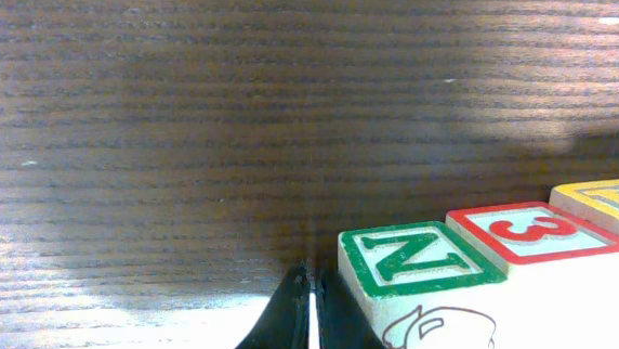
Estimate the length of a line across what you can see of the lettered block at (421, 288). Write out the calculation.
Physical size ≈ 3.0 cm
Edges: (348, 288), (496, 288)
Size in the image = 496 − 348 = 148 px
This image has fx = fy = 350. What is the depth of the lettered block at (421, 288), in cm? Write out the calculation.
Distance from the camera = focal length × physical size / size in the image = 350 × 3.0 / 148 = 7.1 cm
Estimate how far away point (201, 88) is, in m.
0.080
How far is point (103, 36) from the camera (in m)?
0.075
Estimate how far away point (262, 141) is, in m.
0.085
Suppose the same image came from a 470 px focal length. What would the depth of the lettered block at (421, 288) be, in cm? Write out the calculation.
Distance from the camera = focal length × physical size / size in the image = 470 × 3.0 / 148 = 9.5 cm
